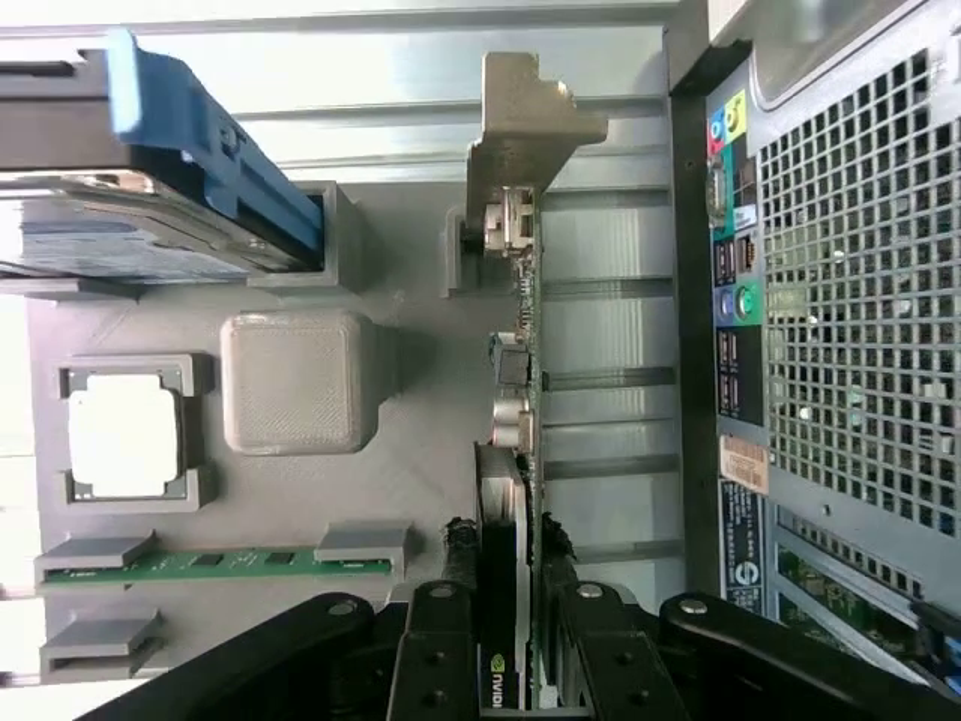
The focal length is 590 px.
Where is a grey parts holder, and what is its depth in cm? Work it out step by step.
Location: (316, 406)
Edges: (306, 310), (312, 454)
Size in pixels = sqrt((312 - 306)**2 + (454 - 310)**2) = 144 px
Real size ~ 2.9 cm
Distance = focal length * real size / size in pixels = 590 * 2.9 / 144 = 11.9 cm
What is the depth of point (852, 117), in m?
0.158
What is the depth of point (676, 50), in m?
0.238
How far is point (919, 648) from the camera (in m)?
0.143
